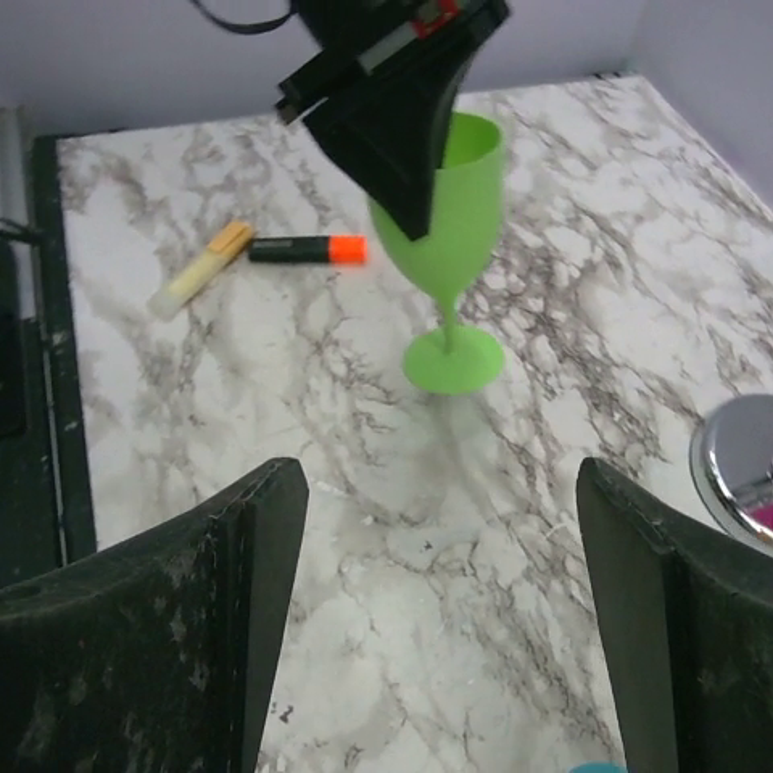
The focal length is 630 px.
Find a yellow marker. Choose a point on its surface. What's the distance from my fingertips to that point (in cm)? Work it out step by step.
Where the fingertips would meet: at (437, 474), depth: about 14.9 cm
Yellow marker: at (229, 242), depth: about 56.1 cm
Forward = object depth - fingertip depth = 56.1 - 14.9 = 41.2 cm
Right of the fingertips: about -20.2 cm
Down from the fingertips: about -15.2 cm
Straight-line distance = sqrt(forward^2 + right^2 + down^2) = sqrt(41.2^2 + (-20.2)^2 + (-15.2)^2) = 48.3 cm
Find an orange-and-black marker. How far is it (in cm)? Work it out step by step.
Location: (301, 250)
Edges: (250, 250), (366, 250)
Size in pixels = 366 - 250 = 116 px
Actual size: about 10.3 cm
Depth = focal length * actual size / size in pixels = 630 * 10.3 / 116 = 55.9 cm
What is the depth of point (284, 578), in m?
0.130
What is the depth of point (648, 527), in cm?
9.7
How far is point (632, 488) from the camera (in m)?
0.118
